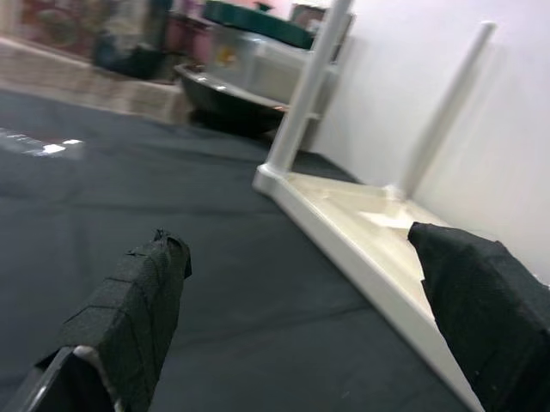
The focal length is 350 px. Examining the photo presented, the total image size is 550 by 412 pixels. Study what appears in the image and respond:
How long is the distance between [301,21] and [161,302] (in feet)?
3.540

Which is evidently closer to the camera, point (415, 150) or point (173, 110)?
point (415, 150)

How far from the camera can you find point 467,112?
67.2 centimetres

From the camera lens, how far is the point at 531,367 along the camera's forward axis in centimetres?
6.2

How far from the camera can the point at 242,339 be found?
0.847 feet

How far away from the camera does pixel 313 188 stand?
1.863 feet

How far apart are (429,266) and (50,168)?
0.388 metres

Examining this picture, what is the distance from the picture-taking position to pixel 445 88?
0.685 m

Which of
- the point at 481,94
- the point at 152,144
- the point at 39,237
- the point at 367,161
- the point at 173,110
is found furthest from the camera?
the point at 173,110

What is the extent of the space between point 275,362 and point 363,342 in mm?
101

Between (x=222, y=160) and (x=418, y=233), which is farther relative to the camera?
(x=222, y=160)

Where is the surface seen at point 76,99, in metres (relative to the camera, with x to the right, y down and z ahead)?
(-0.536, -0.286, 0.909)

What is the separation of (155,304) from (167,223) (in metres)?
0.291

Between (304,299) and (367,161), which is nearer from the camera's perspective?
(304,299)

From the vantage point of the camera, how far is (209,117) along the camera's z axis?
0.881 m

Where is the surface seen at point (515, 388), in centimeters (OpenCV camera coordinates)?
(4.4, 3.3, 6.3)

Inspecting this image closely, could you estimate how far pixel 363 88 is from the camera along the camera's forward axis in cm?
84.9

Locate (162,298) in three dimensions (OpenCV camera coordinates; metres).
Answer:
(-0.027, 0.022, 0.081)

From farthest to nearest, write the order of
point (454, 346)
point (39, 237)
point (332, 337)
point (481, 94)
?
point (481, 94) > point (332, 337) > point (39, 237) > point (454, 346)

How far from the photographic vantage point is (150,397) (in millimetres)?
75

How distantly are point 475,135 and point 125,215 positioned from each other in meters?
0.635

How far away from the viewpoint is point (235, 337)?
0.256 meters

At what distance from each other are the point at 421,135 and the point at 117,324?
745 mm
